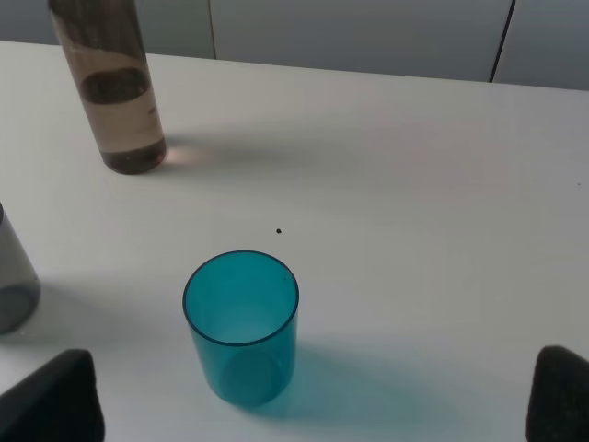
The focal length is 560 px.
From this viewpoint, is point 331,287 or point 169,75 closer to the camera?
point 331,287

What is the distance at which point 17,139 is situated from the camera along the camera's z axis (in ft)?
1.89

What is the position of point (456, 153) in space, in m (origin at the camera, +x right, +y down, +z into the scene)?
(0.164, -0.071, 0.581)

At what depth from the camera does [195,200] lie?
1.719 feet

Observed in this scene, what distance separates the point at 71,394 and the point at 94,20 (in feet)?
1.29

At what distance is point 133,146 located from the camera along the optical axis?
52.9 centimetres

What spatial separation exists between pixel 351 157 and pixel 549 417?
475 mm

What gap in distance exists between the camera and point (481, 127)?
611 millimetres

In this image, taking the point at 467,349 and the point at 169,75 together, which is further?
the point at 169,75

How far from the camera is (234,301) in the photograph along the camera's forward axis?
15.55 inches

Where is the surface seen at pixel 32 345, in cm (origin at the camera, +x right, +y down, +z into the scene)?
(-19.4, 9.1, 41.6)

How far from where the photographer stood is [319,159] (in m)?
0.57

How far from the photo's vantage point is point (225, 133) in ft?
1.95

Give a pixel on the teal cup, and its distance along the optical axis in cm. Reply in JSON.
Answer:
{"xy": [243, 326], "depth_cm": 41.2}

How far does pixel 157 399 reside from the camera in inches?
15.38

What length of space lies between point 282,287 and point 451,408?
148 mm

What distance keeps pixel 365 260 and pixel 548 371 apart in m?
0.37
